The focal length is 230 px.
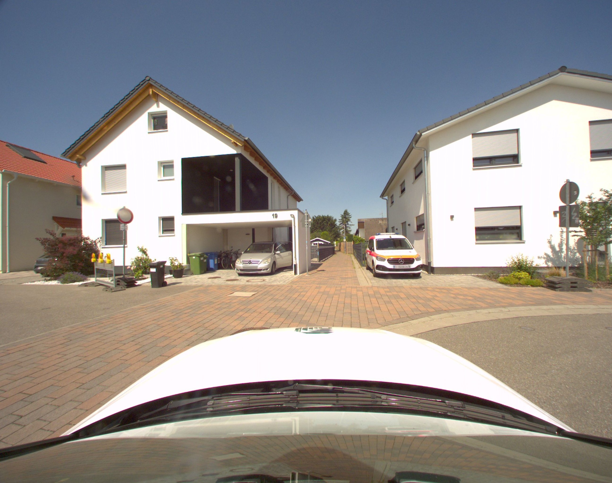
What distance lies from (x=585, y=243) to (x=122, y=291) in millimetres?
15399

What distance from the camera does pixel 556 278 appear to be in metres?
6.31

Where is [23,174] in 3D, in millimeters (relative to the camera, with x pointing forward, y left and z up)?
(13655, 17098, 3891)

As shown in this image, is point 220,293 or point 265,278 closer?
point 220,293

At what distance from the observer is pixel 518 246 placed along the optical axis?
9.02 m

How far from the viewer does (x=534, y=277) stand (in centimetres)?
716

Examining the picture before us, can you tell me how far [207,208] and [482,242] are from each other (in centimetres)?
1414

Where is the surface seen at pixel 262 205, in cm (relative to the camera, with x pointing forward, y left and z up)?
(1540, 322, 228)

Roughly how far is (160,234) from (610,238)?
17736 millimetres

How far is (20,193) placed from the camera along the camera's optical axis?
13.8 meters

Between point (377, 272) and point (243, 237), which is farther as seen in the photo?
point (243, 237)

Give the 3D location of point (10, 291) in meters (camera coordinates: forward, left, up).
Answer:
(8.32, 10.89, -1.85)

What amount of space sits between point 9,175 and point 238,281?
641 inches

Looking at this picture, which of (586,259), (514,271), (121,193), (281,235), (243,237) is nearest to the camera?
(514,271)

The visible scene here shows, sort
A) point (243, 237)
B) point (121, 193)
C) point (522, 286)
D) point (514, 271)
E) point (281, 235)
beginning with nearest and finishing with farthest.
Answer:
1. point (522, 286)
2. point (514, 271)
3. point (121, 193)
4. point (243, 237)
5. point (281, 235)

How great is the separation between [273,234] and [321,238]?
20493 mm

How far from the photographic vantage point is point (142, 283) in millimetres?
9241

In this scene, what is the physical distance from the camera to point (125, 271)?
470 inches

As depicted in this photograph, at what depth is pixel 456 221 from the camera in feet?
31.0

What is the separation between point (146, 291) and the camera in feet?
24.9

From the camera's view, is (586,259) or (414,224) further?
(414,224)

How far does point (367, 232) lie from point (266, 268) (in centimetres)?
4885

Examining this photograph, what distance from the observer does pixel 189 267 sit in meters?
11.7
